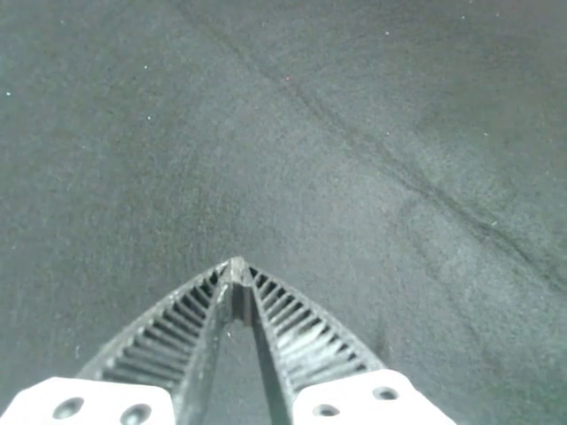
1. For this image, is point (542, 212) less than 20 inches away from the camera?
yes
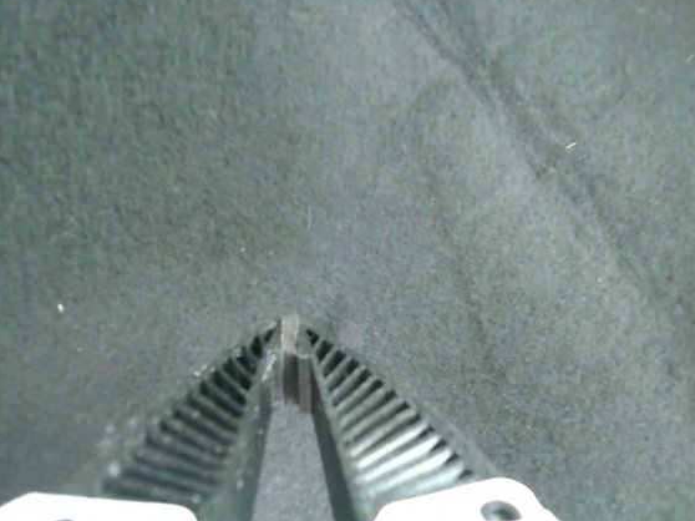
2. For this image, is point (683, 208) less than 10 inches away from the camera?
yes
